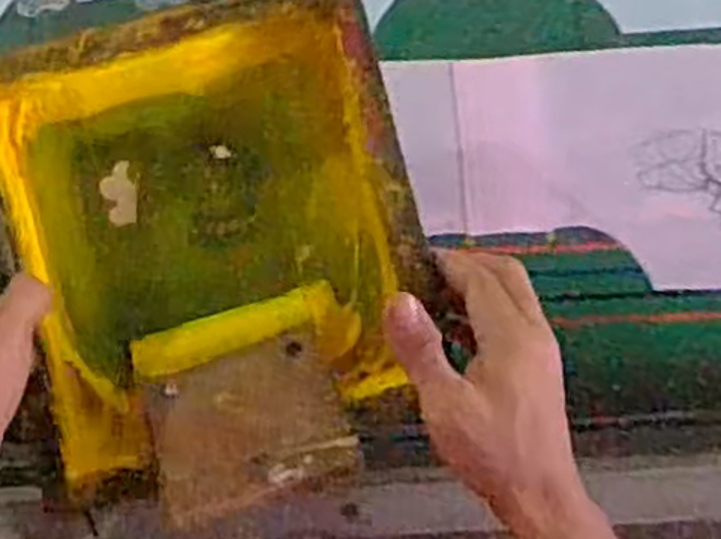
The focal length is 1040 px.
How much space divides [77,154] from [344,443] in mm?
220

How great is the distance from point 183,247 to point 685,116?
1.080 ft

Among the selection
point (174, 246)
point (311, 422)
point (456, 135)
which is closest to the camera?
point (311, 422)

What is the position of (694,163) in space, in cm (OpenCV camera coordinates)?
(20.6, -6.7, 68.4)

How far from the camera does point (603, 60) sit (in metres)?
0.683

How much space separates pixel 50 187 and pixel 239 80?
0.123m

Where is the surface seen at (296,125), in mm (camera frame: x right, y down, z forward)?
(-37, -81, 584)

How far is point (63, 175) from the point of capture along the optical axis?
576mm

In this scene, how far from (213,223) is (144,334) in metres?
0.075

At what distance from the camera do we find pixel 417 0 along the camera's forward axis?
2.209 ft

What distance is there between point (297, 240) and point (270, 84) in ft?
0.292

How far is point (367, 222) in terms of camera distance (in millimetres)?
588

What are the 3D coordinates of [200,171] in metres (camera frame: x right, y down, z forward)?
(-0.092, -0.056, 0.588)

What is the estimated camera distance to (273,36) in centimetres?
56.9

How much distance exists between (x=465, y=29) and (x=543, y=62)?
5.3 cm

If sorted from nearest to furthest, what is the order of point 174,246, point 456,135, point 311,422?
1. point 311,422
2. point 174,246
3. point 456,135

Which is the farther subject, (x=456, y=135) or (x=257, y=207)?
(x=456, y=135)

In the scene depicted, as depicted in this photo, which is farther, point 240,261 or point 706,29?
point 706,29

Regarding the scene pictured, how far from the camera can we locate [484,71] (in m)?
0.667

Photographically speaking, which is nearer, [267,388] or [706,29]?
[267,388]

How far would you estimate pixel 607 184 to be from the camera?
67.9 cm

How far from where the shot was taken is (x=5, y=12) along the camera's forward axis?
634 mm

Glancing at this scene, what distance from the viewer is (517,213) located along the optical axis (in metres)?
0.668
